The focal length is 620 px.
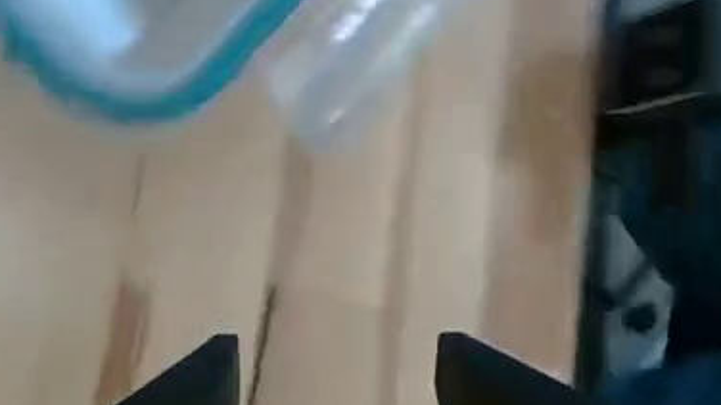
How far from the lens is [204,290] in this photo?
169 millimetres

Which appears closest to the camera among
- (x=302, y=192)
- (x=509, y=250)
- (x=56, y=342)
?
(x=56, y=342)

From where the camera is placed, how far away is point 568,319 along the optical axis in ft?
0.809

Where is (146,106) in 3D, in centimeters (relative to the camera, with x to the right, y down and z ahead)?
(-5.9, -2.6, 16.8)

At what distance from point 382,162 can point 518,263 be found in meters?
0.068

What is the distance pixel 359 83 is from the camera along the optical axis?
0.208m

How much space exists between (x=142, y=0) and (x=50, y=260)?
76 millimetres

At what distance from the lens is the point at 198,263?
0.555 feet

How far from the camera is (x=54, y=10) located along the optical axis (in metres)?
0.158

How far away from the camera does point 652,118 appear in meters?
0.260

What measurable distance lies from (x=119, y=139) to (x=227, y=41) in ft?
0.147

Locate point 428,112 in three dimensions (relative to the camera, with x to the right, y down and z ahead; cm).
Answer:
(2.3, -3.1, 22.2)

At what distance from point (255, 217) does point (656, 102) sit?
16.8cm

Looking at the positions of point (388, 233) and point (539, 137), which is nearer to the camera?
point (388, 233)

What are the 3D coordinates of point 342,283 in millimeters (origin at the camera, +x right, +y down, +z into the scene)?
(-6, 25, 194)

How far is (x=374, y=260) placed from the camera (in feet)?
0.662

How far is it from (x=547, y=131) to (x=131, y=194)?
163 mm

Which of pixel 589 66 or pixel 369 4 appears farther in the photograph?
pixel 589 66

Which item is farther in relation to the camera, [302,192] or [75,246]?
[302,192]

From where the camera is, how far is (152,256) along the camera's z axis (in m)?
0.162

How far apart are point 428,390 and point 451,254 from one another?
4.7cm

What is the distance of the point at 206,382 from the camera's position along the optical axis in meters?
0.080

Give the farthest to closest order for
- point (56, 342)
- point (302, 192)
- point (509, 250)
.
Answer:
point (509, 250), point (302, 192), point (56, 342)
